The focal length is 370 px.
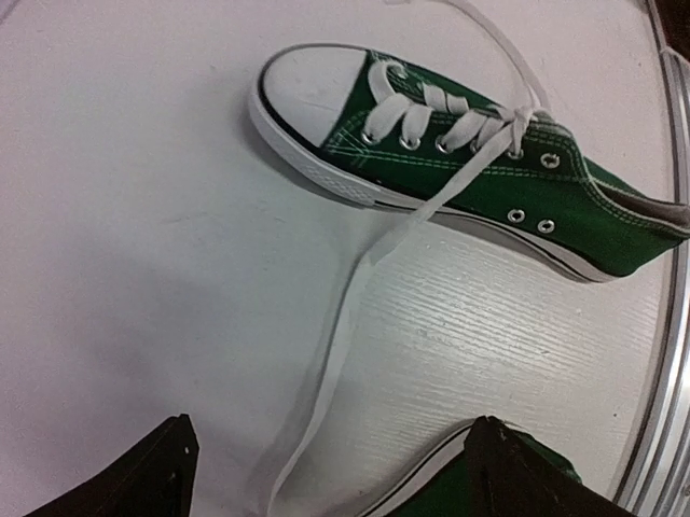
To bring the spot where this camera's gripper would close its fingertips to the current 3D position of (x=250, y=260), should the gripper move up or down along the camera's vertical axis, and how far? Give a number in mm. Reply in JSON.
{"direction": "up", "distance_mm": 47}

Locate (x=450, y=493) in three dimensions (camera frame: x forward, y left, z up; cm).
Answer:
(14.1, -5.4, -11.4)

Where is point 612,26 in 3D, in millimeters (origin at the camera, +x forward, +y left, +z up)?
(246, -277, 226)

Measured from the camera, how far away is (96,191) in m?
0.202

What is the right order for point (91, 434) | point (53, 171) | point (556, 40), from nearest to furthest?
1. point (91, 434)
2. point (53, 171)
3. point (556, 40)

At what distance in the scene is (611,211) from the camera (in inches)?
5.86

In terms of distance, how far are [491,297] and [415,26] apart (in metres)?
0.196

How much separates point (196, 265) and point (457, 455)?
0.172m

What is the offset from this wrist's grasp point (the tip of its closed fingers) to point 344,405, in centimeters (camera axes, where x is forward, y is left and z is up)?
(9.0, -0.4, -3.0)

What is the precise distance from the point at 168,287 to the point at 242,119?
11.0 centimetres

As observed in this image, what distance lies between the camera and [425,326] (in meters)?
0.192

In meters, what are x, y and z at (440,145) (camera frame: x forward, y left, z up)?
(0.164, -0.049, 0.050)

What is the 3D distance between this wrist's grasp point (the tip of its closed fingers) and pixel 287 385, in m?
0.097

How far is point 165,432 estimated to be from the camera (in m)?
0.078

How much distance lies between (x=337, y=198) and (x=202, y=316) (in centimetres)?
10.0

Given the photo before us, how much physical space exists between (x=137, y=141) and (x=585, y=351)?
0.319 metres

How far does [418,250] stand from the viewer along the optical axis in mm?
200

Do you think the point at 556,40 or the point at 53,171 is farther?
the point at 556,40

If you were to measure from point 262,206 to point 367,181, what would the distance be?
0.062m

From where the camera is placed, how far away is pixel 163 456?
0.242 feet

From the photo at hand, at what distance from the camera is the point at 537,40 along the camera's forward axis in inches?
9.18

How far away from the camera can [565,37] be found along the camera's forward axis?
237mm

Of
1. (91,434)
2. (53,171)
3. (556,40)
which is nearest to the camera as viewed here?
(91,434)

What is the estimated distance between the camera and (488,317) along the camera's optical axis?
19.4cm

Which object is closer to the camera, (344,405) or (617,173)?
(344,405)

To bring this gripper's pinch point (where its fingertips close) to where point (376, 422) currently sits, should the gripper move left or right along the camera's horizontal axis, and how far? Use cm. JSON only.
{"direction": "right", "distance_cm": 2.2}
